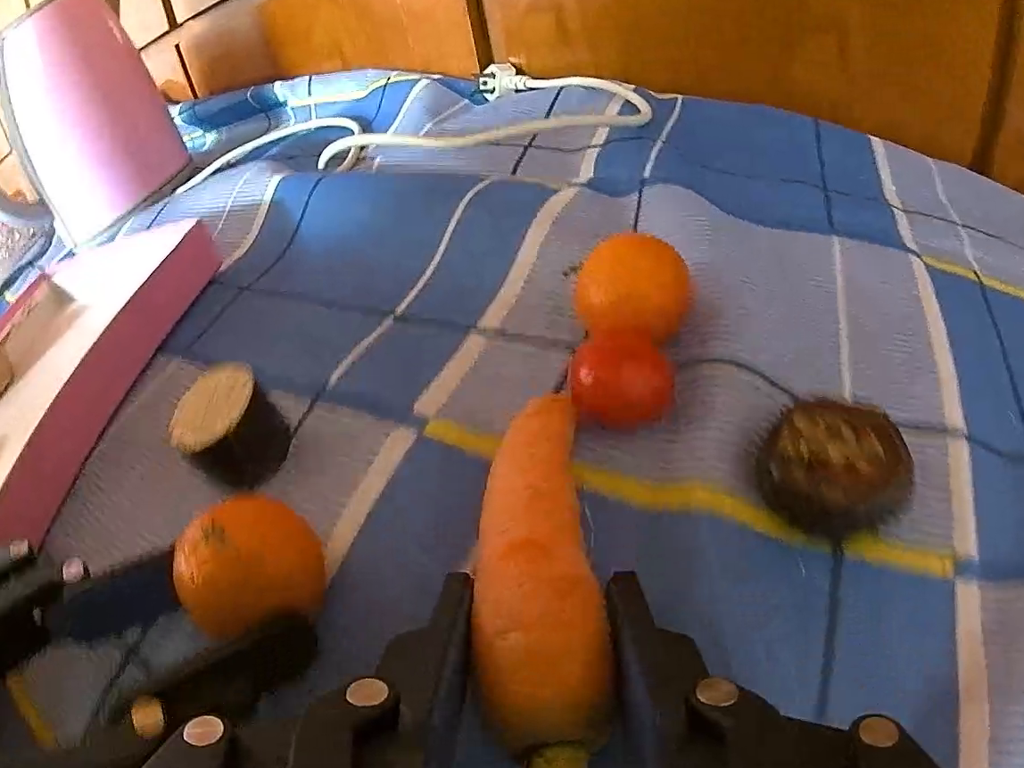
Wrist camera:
How far is it from the red tomato near [623, 380] over to the dark round fruit near [836, 465], in cm? -> The red tomato and the dark round fruit sit about 6.0 centimetres from each other.
To grasp the red tomato, what opening width is needed, in cm? -> A gripper closing on the red tomato needs an opening of about 3.0 centimetres.
What's the distance between the pink-edged tray near [133, 346] and the carrot near [539, 564], in cm? -> The direct distance between the pink-edged tray and the carrot works out to 21.1 centimetres.
